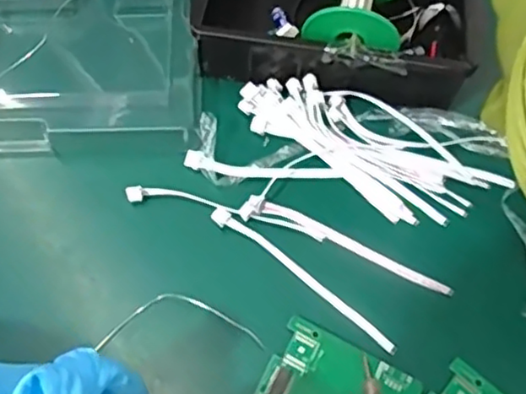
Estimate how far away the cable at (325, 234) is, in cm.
41.3
